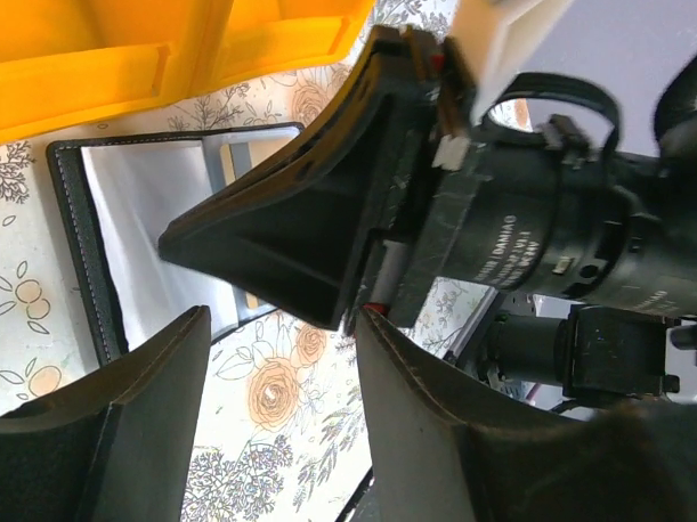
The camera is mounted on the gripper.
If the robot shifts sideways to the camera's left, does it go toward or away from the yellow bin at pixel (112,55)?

toward

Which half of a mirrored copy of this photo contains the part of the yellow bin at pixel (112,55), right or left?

right

